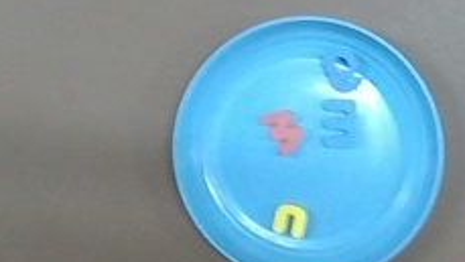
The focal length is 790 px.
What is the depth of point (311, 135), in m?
0.590
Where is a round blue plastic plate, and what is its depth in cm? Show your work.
Pixel: (309, 155)
Edges: (212, 55), (403, 246)
Apparent size = √((403 − 212)² + (246 − 55)²) = 270 px
Physical size ≈ 19.7 cm
Depth = focal length × physical size / apparent size = 790 × 19.7 / 270 = 57.6 cm
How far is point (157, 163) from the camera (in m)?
0.607
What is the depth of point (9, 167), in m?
0.616
